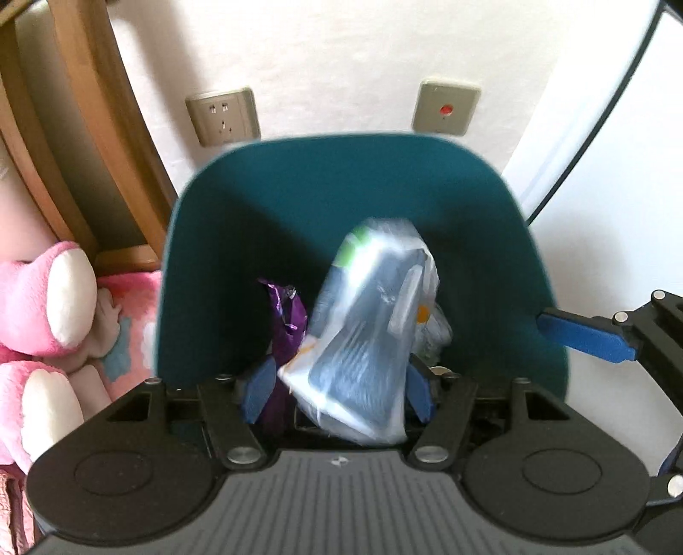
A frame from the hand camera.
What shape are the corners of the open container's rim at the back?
The back corners of the rim are rounded.
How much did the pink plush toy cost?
I can't tell its price from the photo.
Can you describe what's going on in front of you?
My gripper is over an open, dark teal container, with a crumpled, mostly clear plastic package between its fingers and a shiny purple wrapper beside it. Behind the container is a pale wall with two outlet plates, and pink and white plush items sit by a wooden frame on the left. On the right there is a smooth white surface and part of another black and blue gripper.
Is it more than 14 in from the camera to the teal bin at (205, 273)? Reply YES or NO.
NO
